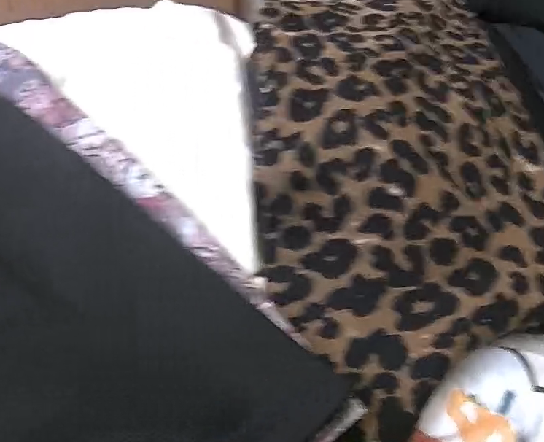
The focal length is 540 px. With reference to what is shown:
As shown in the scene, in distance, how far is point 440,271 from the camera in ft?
0.973

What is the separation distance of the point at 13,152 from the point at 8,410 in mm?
188

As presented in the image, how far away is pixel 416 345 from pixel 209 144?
7.93 inches

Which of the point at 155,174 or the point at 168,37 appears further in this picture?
the point at 168,37

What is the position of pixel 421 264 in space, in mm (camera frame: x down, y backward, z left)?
(22, -297, -87)

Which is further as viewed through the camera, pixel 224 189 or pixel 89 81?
pixel 89 81

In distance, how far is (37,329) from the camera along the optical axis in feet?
0.860

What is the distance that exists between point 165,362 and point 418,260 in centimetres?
15.4

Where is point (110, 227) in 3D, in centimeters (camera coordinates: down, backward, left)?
(0.2, -31.2, 9.8)

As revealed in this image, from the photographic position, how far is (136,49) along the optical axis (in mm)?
443

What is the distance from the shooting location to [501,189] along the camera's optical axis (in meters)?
0.322

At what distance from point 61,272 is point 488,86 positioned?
331 millimetres

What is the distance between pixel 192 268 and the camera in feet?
0.987

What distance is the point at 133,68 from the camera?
431 mm

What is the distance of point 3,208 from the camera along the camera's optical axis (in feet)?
1.003

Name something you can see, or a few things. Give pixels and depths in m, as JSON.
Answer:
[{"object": "folded leopard-print garment", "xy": [401, 187], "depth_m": 0.302}, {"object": "white folded cloth", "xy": [160, 100], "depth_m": 0.411}]

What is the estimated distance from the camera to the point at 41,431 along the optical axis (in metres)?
0.230
